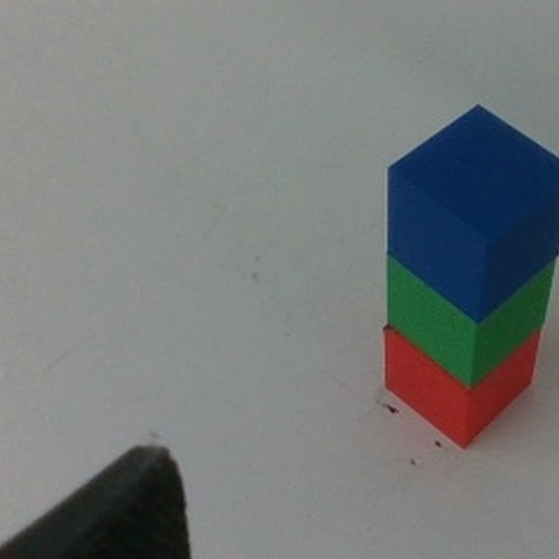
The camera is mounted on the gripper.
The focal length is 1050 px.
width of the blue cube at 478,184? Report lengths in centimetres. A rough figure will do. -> 7
